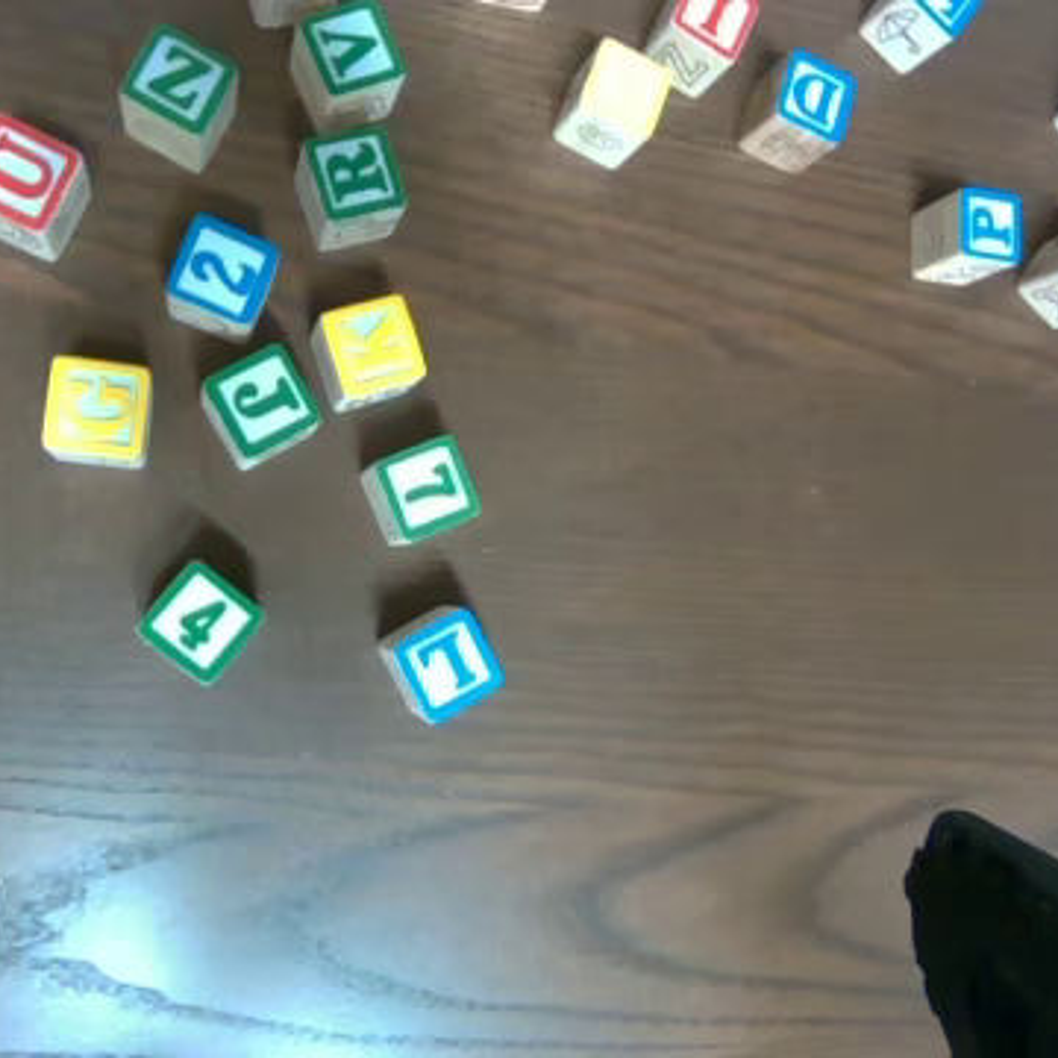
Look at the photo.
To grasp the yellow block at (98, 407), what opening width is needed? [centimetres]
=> 3.0 cm
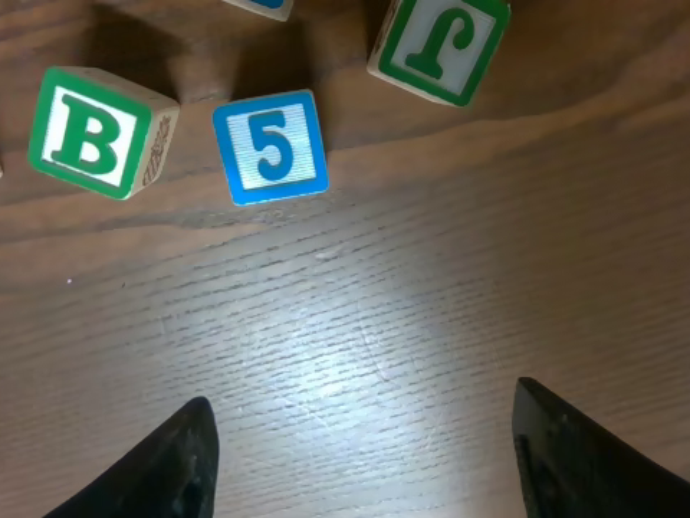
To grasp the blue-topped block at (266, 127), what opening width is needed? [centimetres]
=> 3.0 cm
